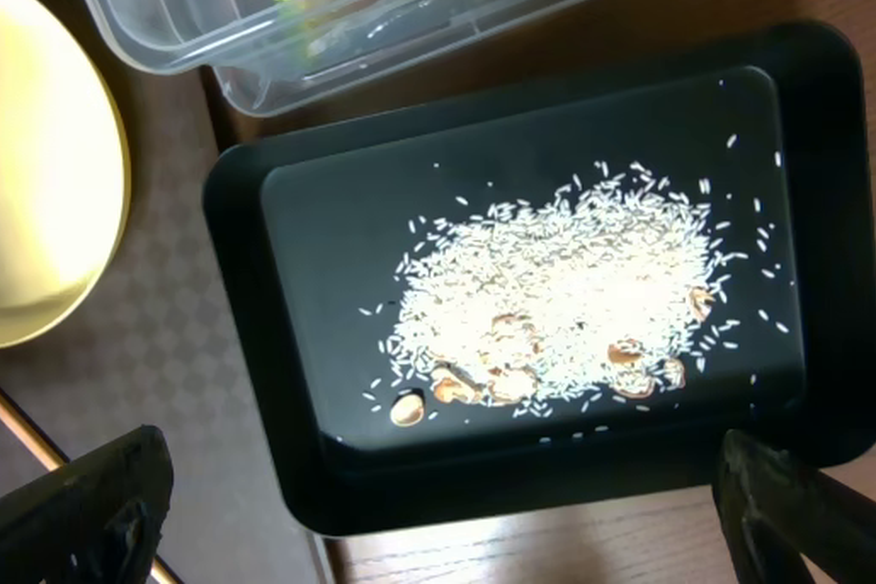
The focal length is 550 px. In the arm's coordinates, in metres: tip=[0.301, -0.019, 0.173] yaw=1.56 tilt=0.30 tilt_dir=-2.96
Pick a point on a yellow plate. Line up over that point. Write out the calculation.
Yellow plate: pixel (11, 143)
Going straight down, the gripper lands at: (459, 295)
Gap right in the picture ~ -0.227 m
Gap up in the picture ~ 0.075 m
Picture right, in the arm's axes = (cos(yaw), sin(yaw)) = (cos(1.56), sin(1.56)) = (0.011, 1.000)
Picture up, in the arm's axes = (-sin(yaw), cos(yaw)) = (-1.000, 0.011)
Move = gap right * picture right + gap up * picture up = -0.227 * (0.011, 1.000) + 0.075 * (-1.000, 0.011) = (-0.077, -0.226) m
Target = tip + move = (0.301, -0.019) + (-0.077, -0.226) = (0.224, -0.245) m
Length of the move = sqrt((-0.077)**2 + (-0.226)**2) = 0.239 m
Lined up to begin with (within 0.02 m)? 0.239 >= 0.02, so no
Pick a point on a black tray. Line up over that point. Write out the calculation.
Black tray: pixel (317, 191)
Going straight down, the gripper lands at: (459, 295)
Gap right in the picture ~ -0.070 m
Gap up in the picture ~ 0.051 m
Picture right, in the arm's axes = (cos(yaw), sin(yaw)) = (cos(1.56), sin(1.56)) = (0.011, 1.000)
Picture up, in the arm's axes = (-sin(yaw), cos(yaw)) = (-1.000, 0.011)
Move = gap right * picture right + gap up * picture up = -0.070 * (0.011, 1.000) + 0.051 * (-1.000, 0.011) = (-0.052, -0.069) m
Target = tip + move = (0.301, -0.019) + (-0.052, -0.069) = (0.249, -0.088) m
Length of the move = sqrt((-0.052)**2 + (-0.069)**2) = 0.086 m
Lined up to begin with (within 0.02 m)? 0.086 >= 0.02, so no
